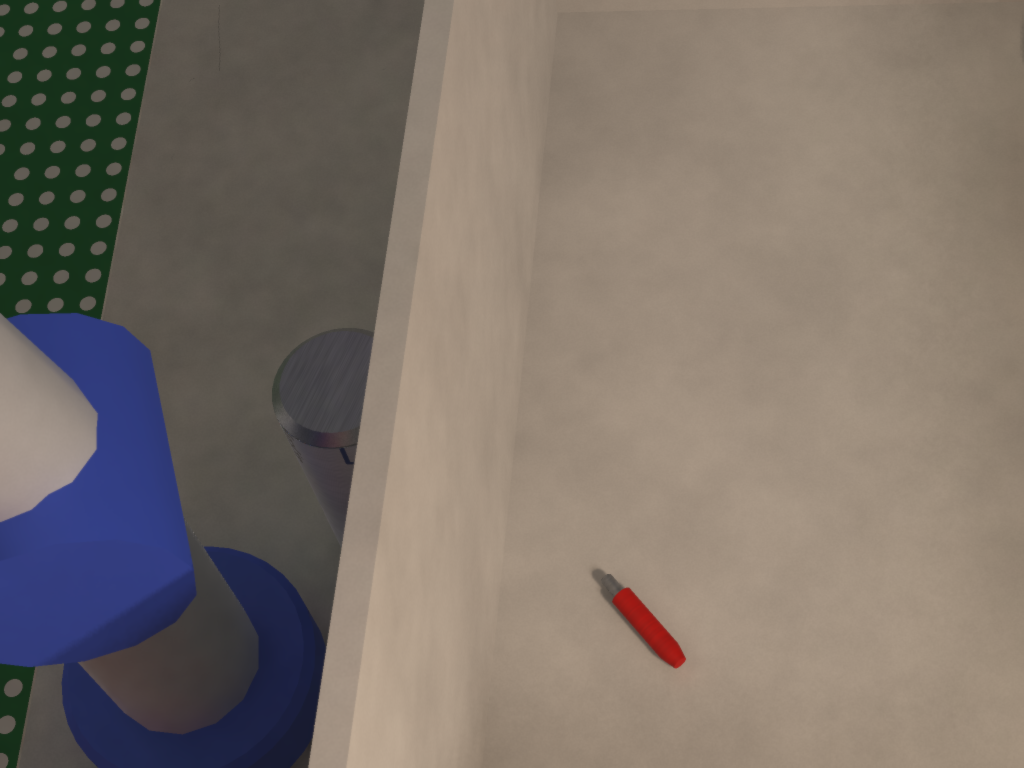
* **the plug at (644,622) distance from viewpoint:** 72.2 cm
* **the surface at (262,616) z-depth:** 72.2 cm
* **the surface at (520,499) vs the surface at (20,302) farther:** The surface at (20,302)
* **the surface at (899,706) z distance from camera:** 70.0 cm
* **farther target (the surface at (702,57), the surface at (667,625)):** The surface at (702,57)
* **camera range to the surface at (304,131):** 90.0 cm
